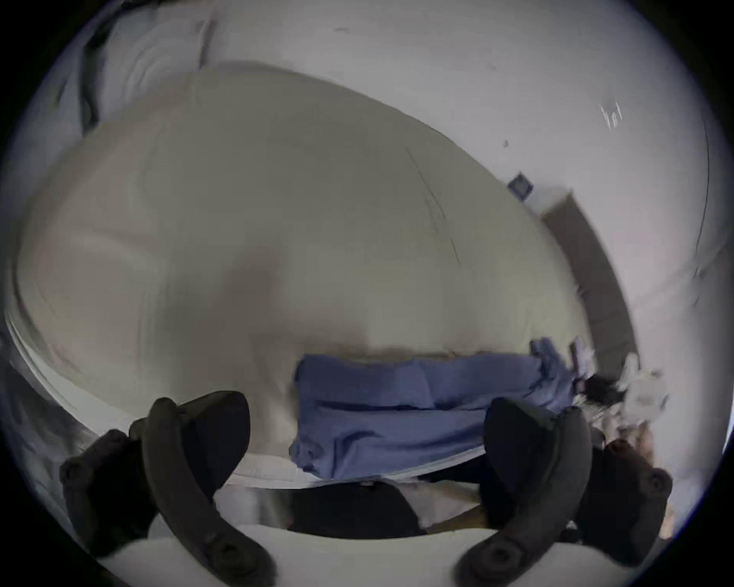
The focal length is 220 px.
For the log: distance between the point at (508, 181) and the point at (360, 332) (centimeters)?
Approx. 142.3 centimeters.
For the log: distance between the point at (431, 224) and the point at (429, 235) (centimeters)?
Approx. 3.3 centimeters.
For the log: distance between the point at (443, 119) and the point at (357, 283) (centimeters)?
Approx. 109.1 centimeters.
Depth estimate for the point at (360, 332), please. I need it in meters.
Approx. 0.216 meters.
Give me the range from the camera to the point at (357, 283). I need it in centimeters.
Approx. 23.7 centimeters.
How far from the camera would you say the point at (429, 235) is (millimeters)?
Approx. 342 millimeters.
